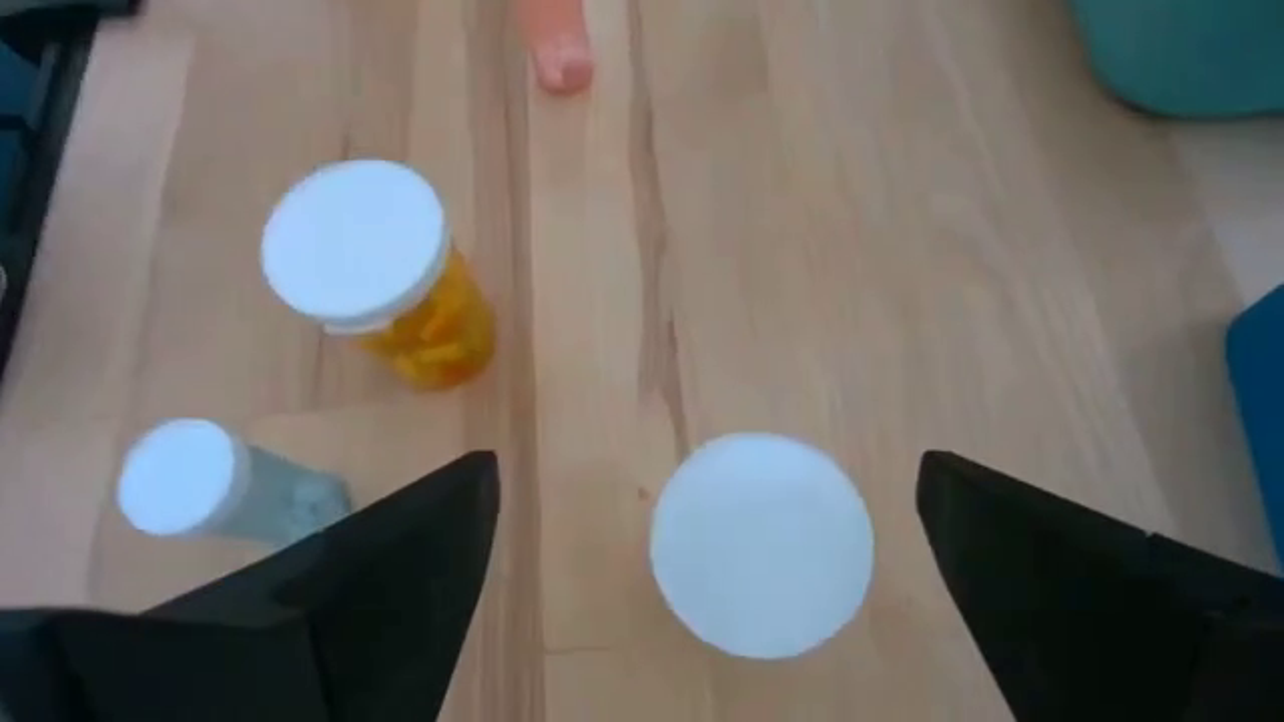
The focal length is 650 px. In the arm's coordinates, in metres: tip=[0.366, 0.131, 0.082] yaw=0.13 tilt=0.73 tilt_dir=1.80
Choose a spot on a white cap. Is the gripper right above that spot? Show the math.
White cap: at (759, 522)
Going straight down, the gripper lands at: (707, 496)
Gap right in the image ≈ 0.010 m
Gap up in the image ≈ -0.004 m
Image right, in the arm's axes = (cos(yaw), sin(yaw)) = (cos(0.13), sin(0.13)) = (0.992, 0.130)
Image up, in the arm's axes = (-sin(yaw), cos(yaw)) = (-0.130, 0.992)
Move = gap right · image right + gap up · image up = 0.010 · (0.992, 0.130) + (-0.004) · (-0.130, 0.992) = (0.010, -0.003) m
New position = tip + move = (0.366, 0.131) + (0.010, -0.003) = (0.376, 0.128) m
Distance to move = √(0.010² + (-0.003)²) = 0.010 m
Lined up (within 0.02 m)? 0.010 < 0.02, so yes
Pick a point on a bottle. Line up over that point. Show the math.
Bottle: at (203, 484)
Going straight down, the gripper lands at: (707, 496)
Gap right in the image ≈ -0.111 m
Gap up in the image ≈ 0.003 m
Image right, in the arm's axes = (cos(yaw), sin(yaw)) = (cos(0.13), sin(0.13)) = (0.992, 0.130)
Image up, in the arm's axes = (-sin(yaw), cos(yaw)) = (-0.130, 0.992)
Move = gap right · image right + gap up · image up = -0.111 · (0.992, 0.130) + 0.003 · (-0.130, 0.992) = (-0.111, -0.011) m
New position = tip + move = (0.366, 0.131) + (-0.111, -0.011) = (0.255, 0.120) m
Distance to move = √((-0.111)² + (-0.011)²) = 0.112 m
Already lined up (within 0.02 m)? 0.112 ≥ 0.02, so no
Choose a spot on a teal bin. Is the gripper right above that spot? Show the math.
Teal bin: at (1188, 53)
Going straight down, the gripper lands at: (707, 496)
Gap right in the image ≈ 0.155 m
Gap up in the image ≈ 0.143 m
Image right, in the arm's axes = (cos(yaw), sin(yaw)) = (cos(0.13), sin(0.13)) = (0.992, 0.130)
Image up, in the arm's axes = (-sin(yaw), cos(yaw)) = (-0.130, 0.992)
Move = gap right · image right + gap up · image up = 0.155 · (0.992, 0.130) + 0.143 · (-0.130, 0.992) = (0.135, 0.162) m
New position = tip + move = (0.366, 0.131) + (0.135, 0.162) = (0.501, 0.293) m
Distance to move = √(0.135² + 0.162²) = 0.211 m
Lined up (within 0.02 m)? 0.211 ≥ 0.02, so no
